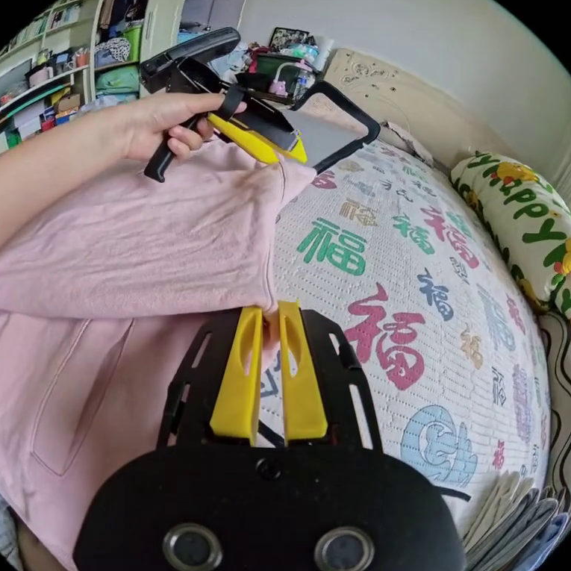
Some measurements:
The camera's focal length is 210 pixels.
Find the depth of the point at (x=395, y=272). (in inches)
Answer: 12.1 inches
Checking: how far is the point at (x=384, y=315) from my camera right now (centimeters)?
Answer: 25.2 centimeters
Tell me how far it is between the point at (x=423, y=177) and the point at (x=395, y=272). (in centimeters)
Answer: 93.6 centimeters
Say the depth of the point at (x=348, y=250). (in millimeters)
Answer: 309 millimeters
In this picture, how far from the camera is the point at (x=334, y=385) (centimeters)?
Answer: 6.9 centimeters
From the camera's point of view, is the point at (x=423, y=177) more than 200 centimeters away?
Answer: nope
